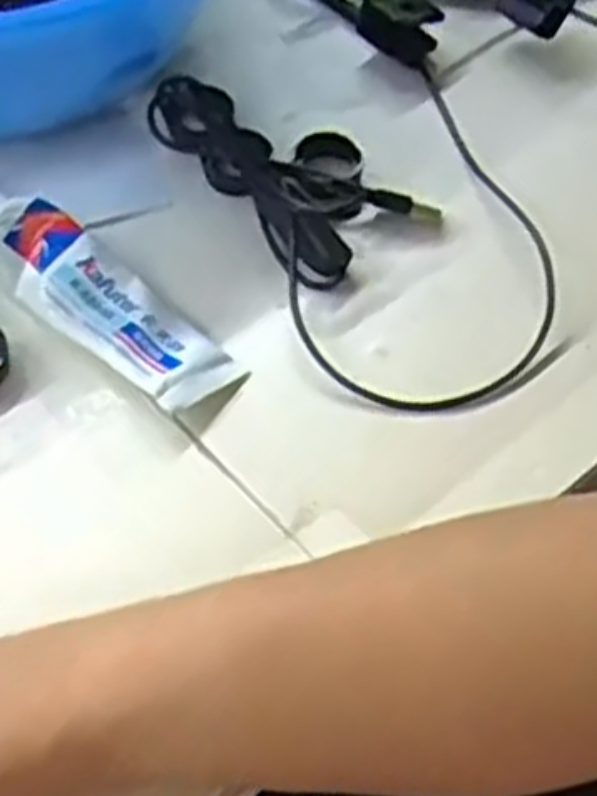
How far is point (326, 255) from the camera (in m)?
0.440
